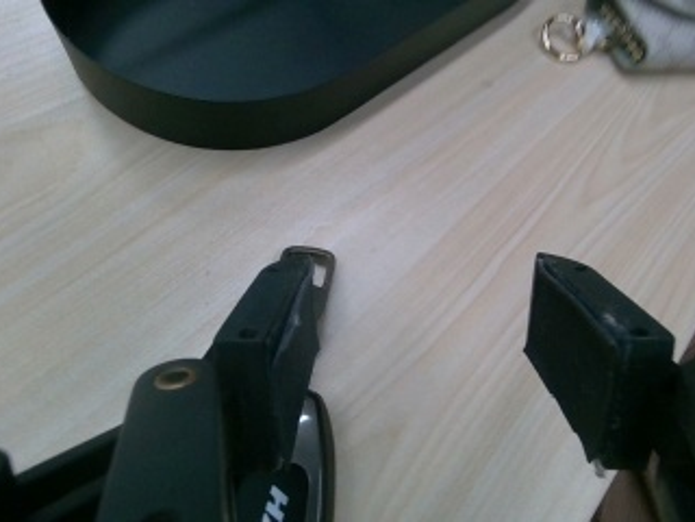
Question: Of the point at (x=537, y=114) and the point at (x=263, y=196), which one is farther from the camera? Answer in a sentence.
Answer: I'd go with the point at (x=537, y=114).

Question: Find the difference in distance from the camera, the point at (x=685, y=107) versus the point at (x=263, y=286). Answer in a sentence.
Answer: The gap is 166mm.

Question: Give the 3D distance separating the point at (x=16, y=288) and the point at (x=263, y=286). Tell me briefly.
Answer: ~128mm

